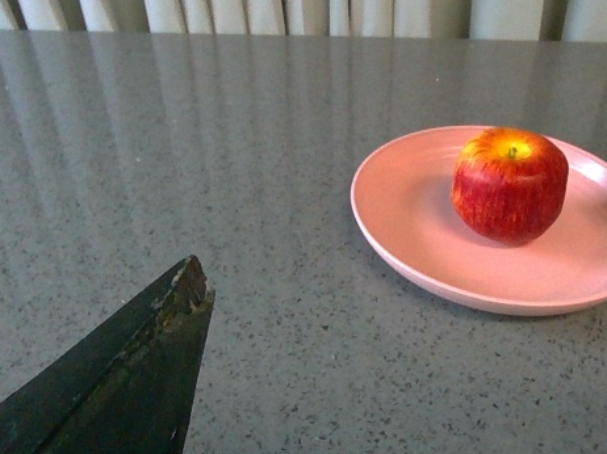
- Project the fingertip-to-plate seen at (409, 238) vector onto the approach axis: how long is it?
- 190 mm more.
